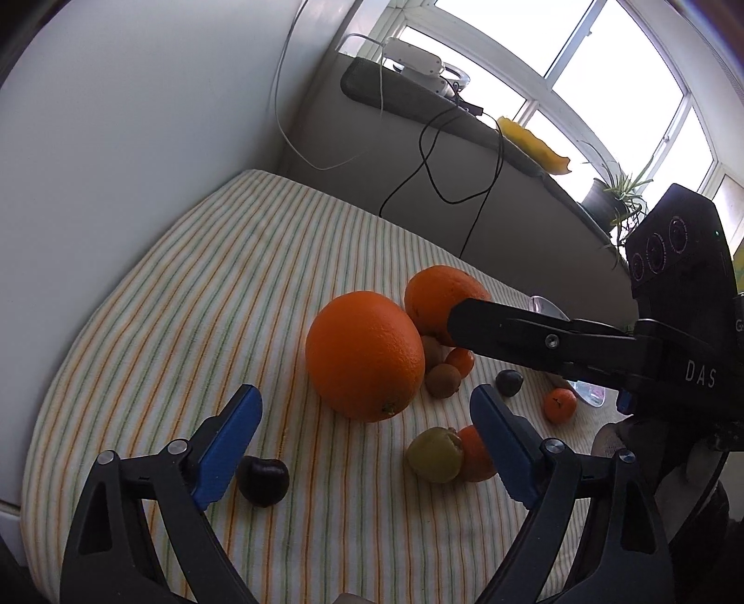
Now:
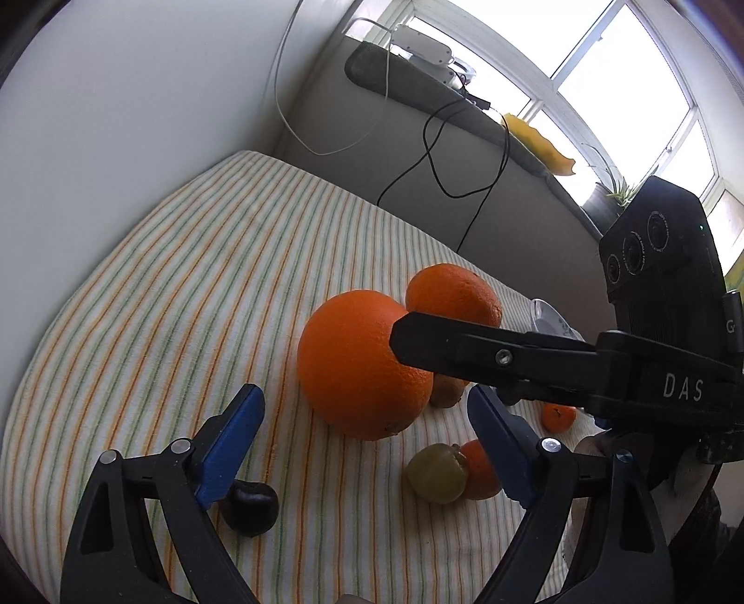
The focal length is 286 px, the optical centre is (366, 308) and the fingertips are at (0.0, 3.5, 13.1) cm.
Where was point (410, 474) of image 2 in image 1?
[410, 455]
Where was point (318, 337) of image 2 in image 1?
[322, 334]
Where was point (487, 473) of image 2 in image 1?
[482, 456]
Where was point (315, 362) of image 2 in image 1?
[321, 356]
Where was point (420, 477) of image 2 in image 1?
[419, 458]
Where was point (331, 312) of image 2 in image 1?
[333, 312]
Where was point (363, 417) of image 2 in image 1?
[363, 403]
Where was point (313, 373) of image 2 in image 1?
[319, 366]
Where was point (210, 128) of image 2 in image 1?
[219, 151]
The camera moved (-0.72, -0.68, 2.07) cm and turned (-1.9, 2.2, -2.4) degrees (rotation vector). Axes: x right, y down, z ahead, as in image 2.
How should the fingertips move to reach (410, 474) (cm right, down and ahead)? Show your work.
In image 1: (410, 455)
Lens distortion: too large to triangulate
Depth ≈ 13.1 cm
Right of the camera ≈ 2.3 cm
Down from the camera ≈ 8.7 cm
From the fingertips = (right, down, depth) − fingertips = (2.3, 8.7, 13.1) − (0.0, 3.5, 13.1) = (2.3, 5.2, 0.0) cm
Between the fingers? no
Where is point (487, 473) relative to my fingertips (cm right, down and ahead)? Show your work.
In image 1: (482, 456)
Lens distortion: too large to triangulate
Depth ≈ 12.7 cm
Right of the camera ≈ 6.6 cm
Down from the camera ≈ 9.0 cm
From the fingertips = (right, down, depth) − fingertips = (6.6, 9.0, 12.7) − (0.0, 3.5, 13.1) = (6.6, 5.5, -0.4) cm
Between the fingers? no
